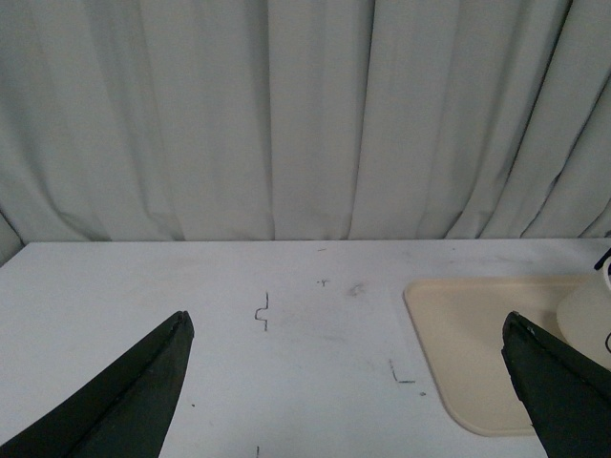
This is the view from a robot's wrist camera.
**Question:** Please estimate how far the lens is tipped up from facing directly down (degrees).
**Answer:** 60

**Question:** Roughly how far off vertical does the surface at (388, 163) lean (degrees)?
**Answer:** 10

